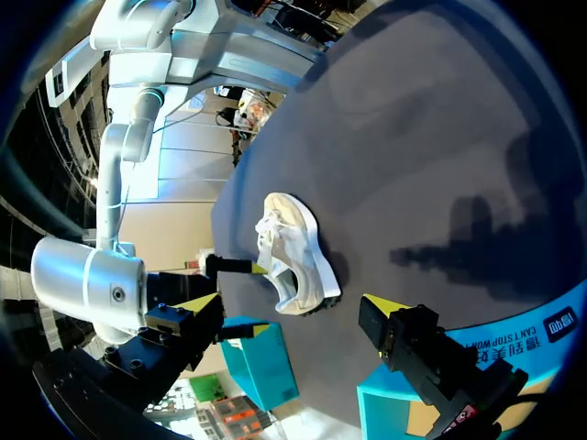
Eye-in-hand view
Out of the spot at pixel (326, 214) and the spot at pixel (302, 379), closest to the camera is the spot at pixel (326, 214).
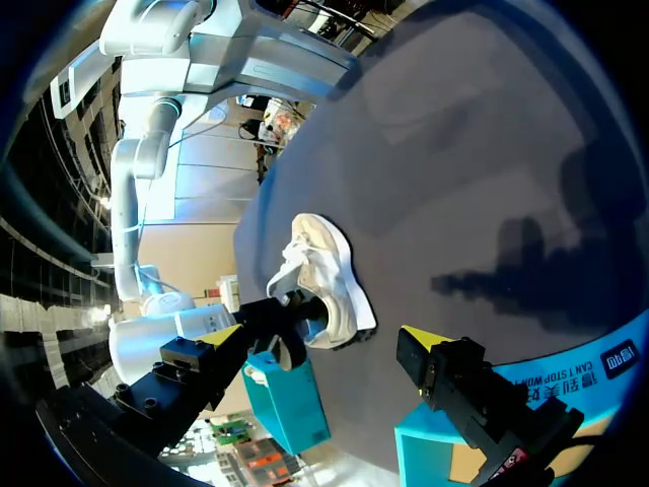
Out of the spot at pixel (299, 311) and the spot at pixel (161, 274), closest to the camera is the spot at pixel (299, 311).
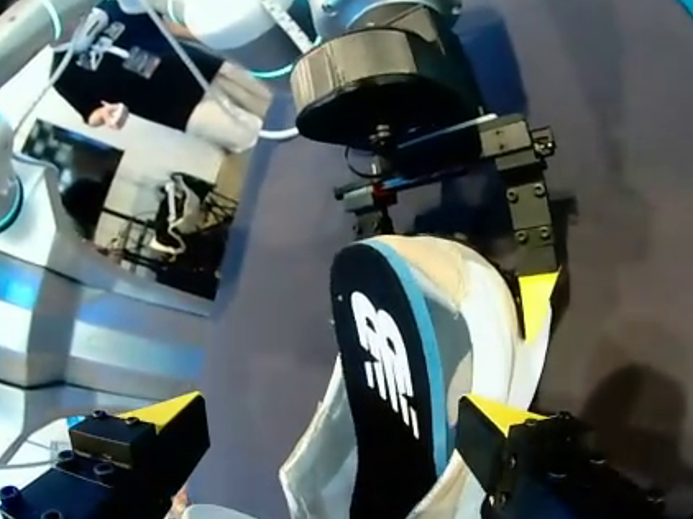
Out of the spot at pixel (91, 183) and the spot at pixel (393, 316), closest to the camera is the spot at pixel (393, 316).
